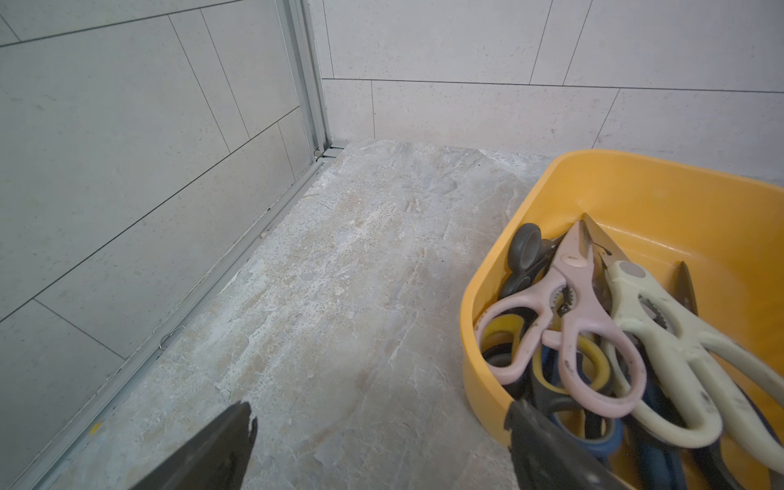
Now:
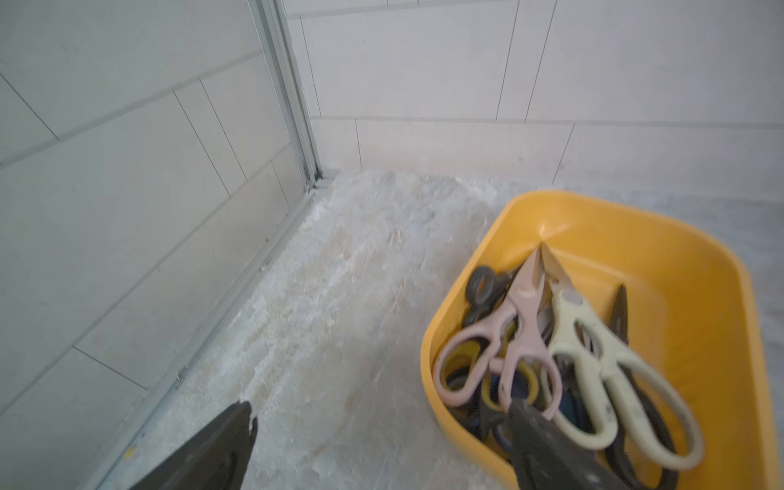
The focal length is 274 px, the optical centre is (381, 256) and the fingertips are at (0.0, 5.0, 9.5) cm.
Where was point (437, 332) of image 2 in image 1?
[476, 299]
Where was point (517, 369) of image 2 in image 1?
[578, 344]
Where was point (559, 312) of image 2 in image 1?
[618, 285]
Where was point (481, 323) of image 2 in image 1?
[525, 293]
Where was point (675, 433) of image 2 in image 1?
[780, 432]
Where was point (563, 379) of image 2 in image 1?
[642, 358]
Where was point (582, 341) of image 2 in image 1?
[651, 317]
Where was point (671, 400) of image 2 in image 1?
[780, 392]
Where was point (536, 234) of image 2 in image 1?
[576, 205]
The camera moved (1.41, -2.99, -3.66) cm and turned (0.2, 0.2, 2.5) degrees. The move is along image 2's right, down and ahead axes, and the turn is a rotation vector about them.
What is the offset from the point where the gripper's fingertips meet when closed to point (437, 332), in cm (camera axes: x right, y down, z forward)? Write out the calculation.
Match in image 1: (476, 299)
Lens distortion: small
Corrected for the turn = (476, 299) rotated by (-0.2, -0.2, -2.5) degrees = (477, 296)
Disparity in x = 477 - 437 = 40 px
Pixels from centre = 477 - 381 = 96 px
Depth = (focal length * move right - pixels from centre * move ahead) / disparity = (274 * 1.41 - 96 * (-3.66)) / 40 = (386.34 - (-351.36)) / 40 = 737.7 / 40 = 18.4 cm
Right of the camera ≈ 3.8 cm
Down from the camera ≈ 4.7 cm
Offset = (right, down, depth) - fingertips = (3.8, 4.7, 18.4) - (0.0, 5.0, 9.5) = (3.8, -0.3, 8.9) cm
If I closed now, would that point be between the fingertips? no
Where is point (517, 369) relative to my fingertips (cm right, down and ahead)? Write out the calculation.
Match in image 1: (578, 344)
Lens distortion: small
Corrected for the turn = (578, 344) rotated by (-0.2, -0.2, -2.5) degrees = (580, 336)
Disparity in x = 580 - 517 = 63 px
Pixels from centre = 580 - 381 = 199 px
Depth = (focal length * move right - pixels from centre * move ahead) / disparity = (274 * 1.41 - 199 * (-3.66)) / 63 = (386.34 - (-728.34)) / 63 = 1114.68 / 63 = 17.7 cm
Right of the camera ≈ 8.8 cm
Down from the camera ≈ 6.8 cm
Offset = (right, down, depth) - fingertips = (8.8, 6.8, 17.7) - (0.0, 5.0, 9.5) = (8.8, 1.8, 8.2) cm
If I closed now, would that point be between the fingertips? no
